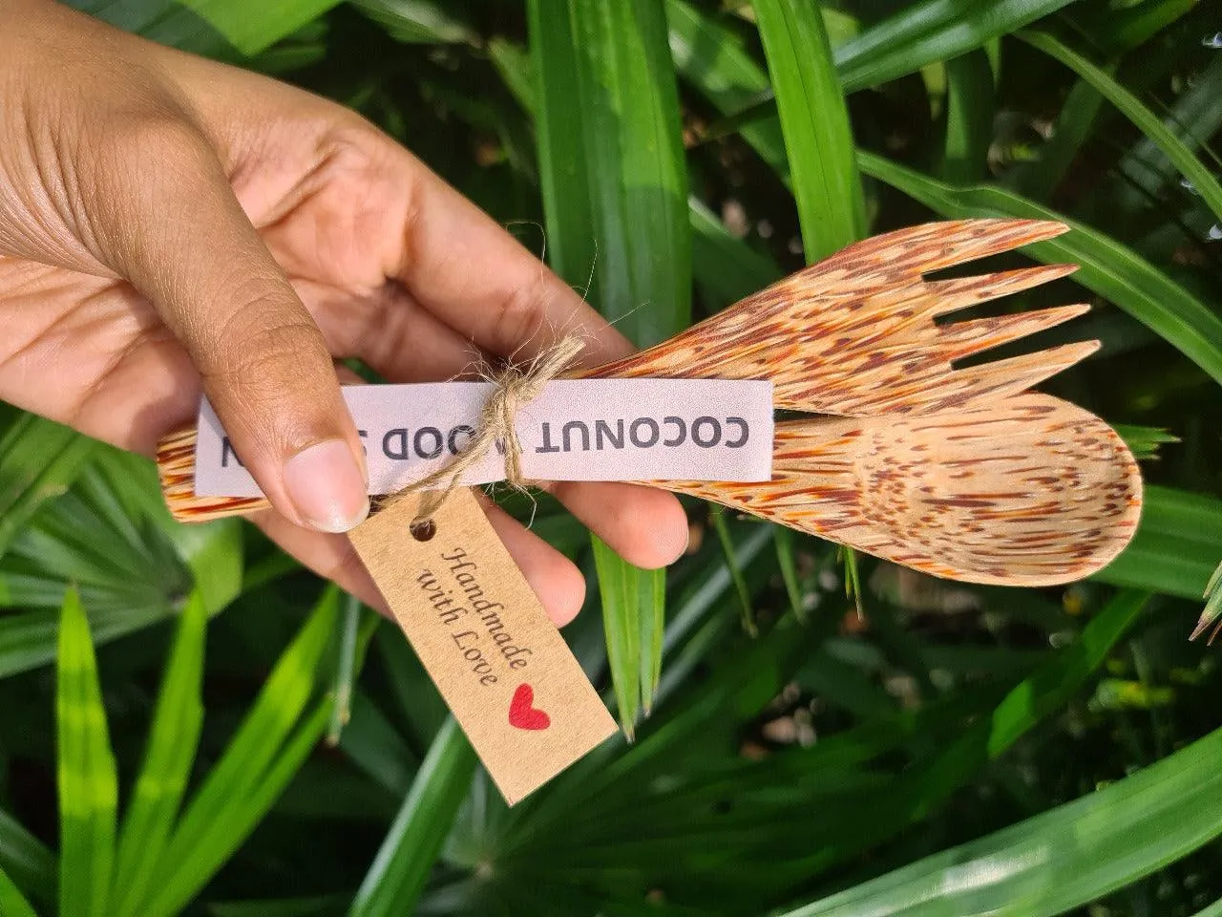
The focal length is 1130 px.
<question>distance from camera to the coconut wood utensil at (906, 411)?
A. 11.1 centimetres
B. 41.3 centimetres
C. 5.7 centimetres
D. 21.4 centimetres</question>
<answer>D. 21.4 centimetres</answer>
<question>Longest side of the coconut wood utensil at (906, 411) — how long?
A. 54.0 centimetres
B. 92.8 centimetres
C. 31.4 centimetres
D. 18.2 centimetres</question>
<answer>D. 18.2 centimetres</answer>
